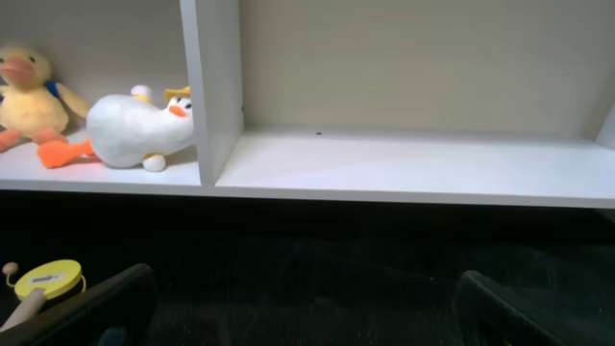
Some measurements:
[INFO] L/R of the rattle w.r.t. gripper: Left
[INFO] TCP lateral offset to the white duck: 18.0 cm left
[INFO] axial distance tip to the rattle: 13.6 cm
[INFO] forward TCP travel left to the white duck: 22.8 cm
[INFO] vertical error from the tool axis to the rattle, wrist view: 15.6 cm down
